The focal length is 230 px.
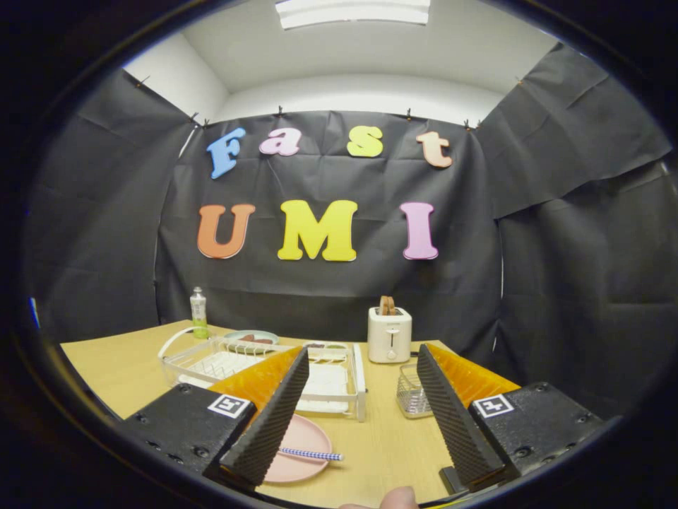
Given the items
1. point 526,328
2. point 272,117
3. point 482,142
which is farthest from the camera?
point 272,117

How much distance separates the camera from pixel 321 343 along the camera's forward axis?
77.5 centimetres

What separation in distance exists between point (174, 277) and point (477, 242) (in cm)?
156.7

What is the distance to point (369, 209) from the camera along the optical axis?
1031 mm

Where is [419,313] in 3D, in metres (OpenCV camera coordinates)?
(0.356, 0.303, 0.941)

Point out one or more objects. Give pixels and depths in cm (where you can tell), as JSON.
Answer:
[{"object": "pink plate", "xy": [305, 435]}, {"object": "wire basket", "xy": [410, 396]}, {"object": "dish rack", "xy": [338, 396], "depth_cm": 29.9}]

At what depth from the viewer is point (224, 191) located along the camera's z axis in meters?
1.039

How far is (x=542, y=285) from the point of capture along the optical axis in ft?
1.971

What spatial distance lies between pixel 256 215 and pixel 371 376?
0.901 metres

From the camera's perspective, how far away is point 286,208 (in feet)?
3.365

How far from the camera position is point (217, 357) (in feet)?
1.719

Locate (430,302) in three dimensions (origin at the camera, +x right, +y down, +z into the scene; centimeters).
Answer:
(40.7, 25.0, 94.5)

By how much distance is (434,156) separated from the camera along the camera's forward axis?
1.047 meters

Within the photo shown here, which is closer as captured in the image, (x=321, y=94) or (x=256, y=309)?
(x=256, y=309)

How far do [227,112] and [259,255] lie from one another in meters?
1.243

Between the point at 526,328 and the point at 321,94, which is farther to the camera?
the point at 321,94

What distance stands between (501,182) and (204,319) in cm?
147.9

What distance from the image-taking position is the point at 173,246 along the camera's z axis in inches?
39.22
